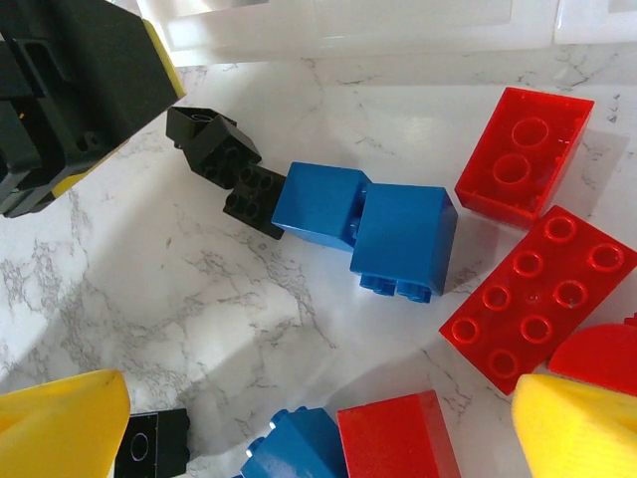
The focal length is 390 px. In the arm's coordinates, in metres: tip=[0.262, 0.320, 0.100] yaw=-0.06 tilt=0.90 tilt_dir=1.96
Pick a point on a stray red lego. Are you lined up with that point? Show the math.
Stray red lego: at (392, 438)
Where the gripper would land, going straight down: (394, 391)
Gap right in the image ≈ -0.001 m
Gap up in the image ≈ -0.015 m
Image right, in the arm's axes = (cos(yaw), sin(yaw)) = (cos(-0.06), sin(-0.06)) = (0.998, -0.060)
Image up, in the arm's axes = (-sin(yaw), cos(yaw)) = (0.060, 0.998)
Move = gap right × image right + gap up × image up = -0.001 × (0.998, -0.060) + (-0.015) × (0.060, 0.998) = (-0.002, -0.015) m
New position = tip + move = (0.262, 0.320) + (-0.002, -0.015) = (0.260, 0.305) m
Distance to move = √((-0.002)² + (-0.015)²) = 0.015 m
Lined up (within 0.02 m)? 0.015 < 0.02, so yes
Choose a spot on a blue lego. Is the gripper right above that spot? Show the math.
Blue lego: at (408, 221)
Where the gripper would land, going straight down: (394, 391)
Gap right in the image ≈ 0.010 m
Gap up in the image ≈ 0.063 m
Image right, in the arm's axes = (cos(yaw), sin(yaw)) = (cos(-0.06), sin(-0.06)) = (0.998, -0.060)
Image up, in the arm's axes = (-sin(yaw), cos(yaw)) = (0.060, 0.998)
Move = gap right × image right + gap up × image up = 0.010 × (0.998, -0.060) + 0.063 × (0.060, 0.998) = (0.014, 0.062) m
New position = tip + move = (0.262, 0.320) + (0.014, 0.062) = (0.276, 0.382) m
Distance to move = √(0.014² + 0.062²) = 0.064 m
Lined up (within 0.02 m)? 0.064 ≥ 0.02, so no
